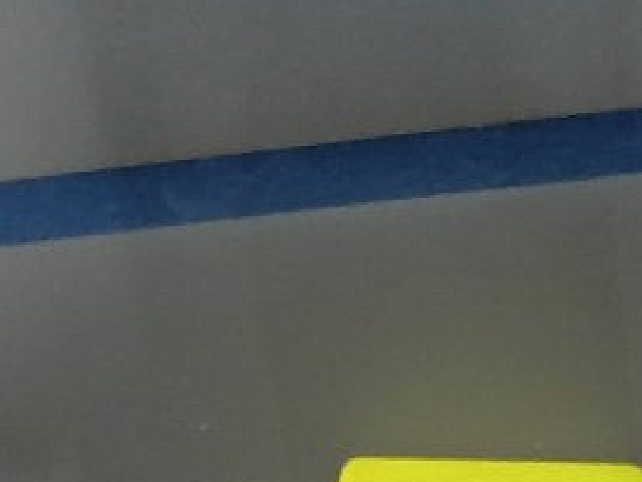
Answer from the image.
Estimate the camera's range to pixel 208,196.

18.1 cm

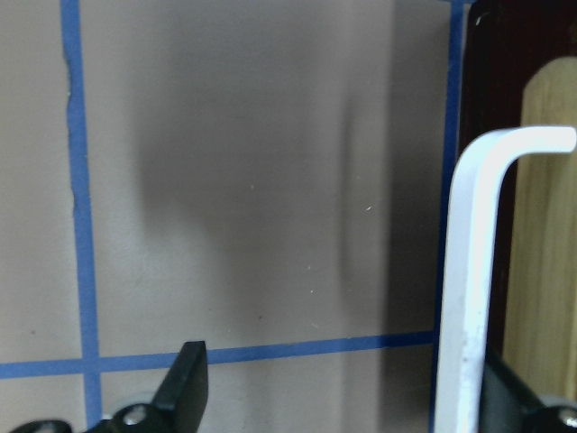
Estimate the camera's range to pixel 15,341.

25.6 cm

